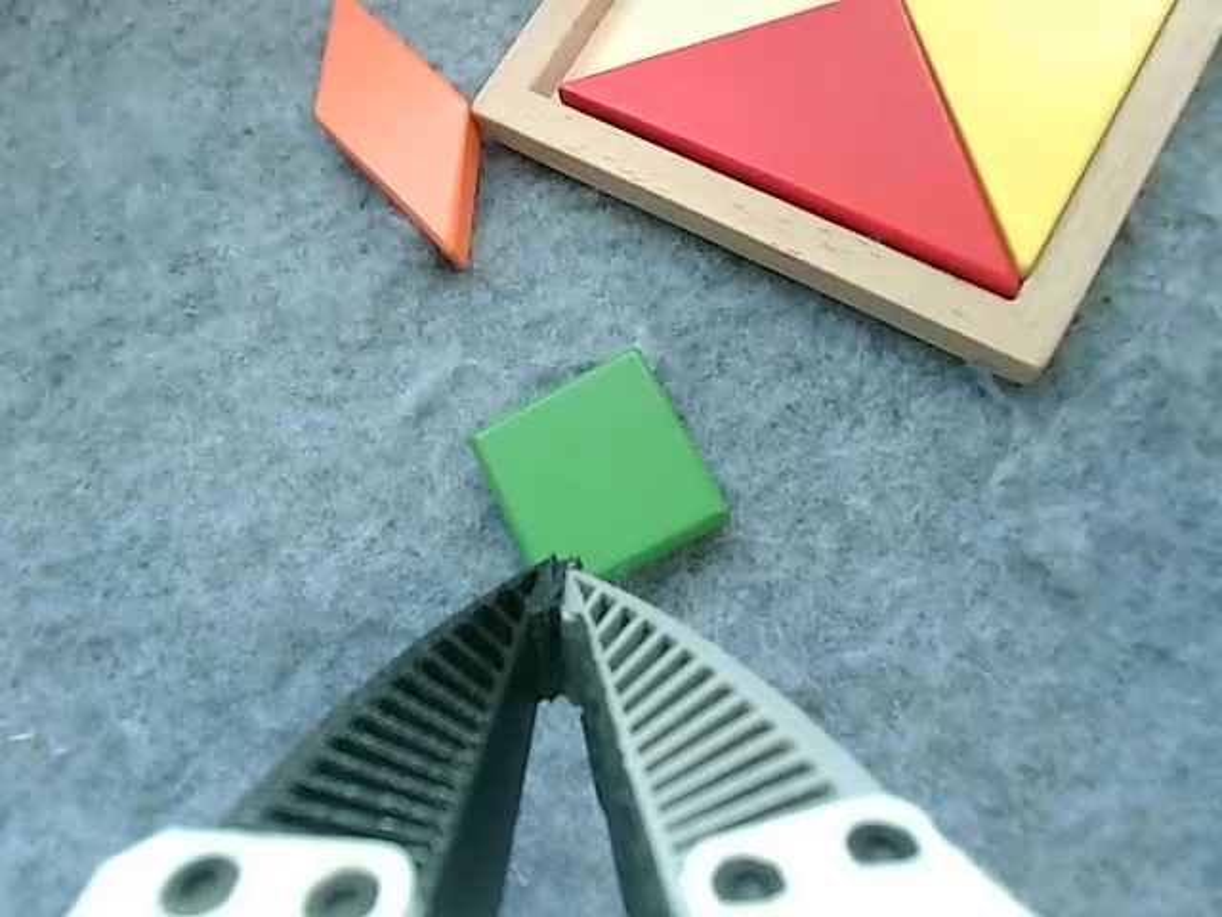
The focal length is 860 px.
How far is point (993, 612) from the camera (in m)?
0.142
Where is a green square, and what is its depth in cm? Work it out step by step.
Location: (602, 465)
Edge pixels: (507, 525), (685, 432)
Apparent span = √((685 − 507)² + (525 − 432)²) = 201 px
Physical span ≈ 3.5 cm
Distance = focal length × physical span / apparent span = 860 × 3.5 / 201 = 15.0 cm
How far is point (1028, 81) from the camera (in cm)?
15.8
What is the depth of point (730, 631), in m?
0.149
